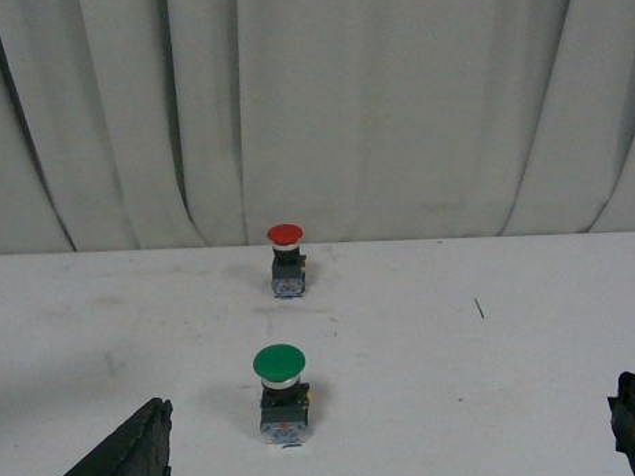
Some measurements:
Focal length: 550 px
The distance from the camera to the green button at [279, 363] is 39.5 cm.
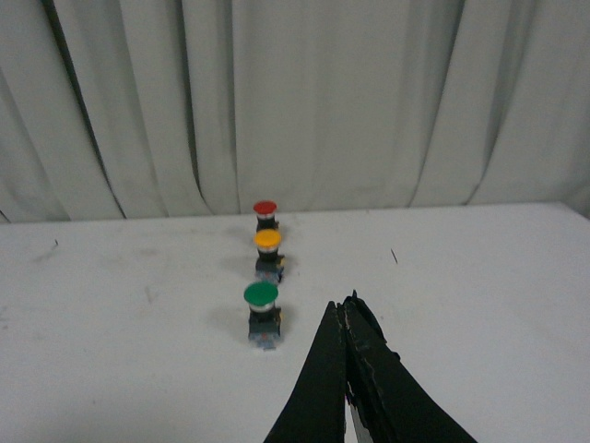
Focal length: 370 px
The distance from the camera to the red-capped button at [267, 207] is 58.5 cm.
